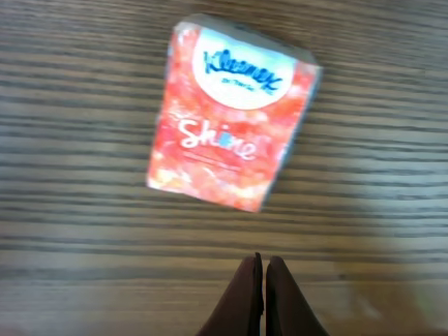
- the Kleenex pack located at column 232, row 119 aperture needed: 5.4cm.
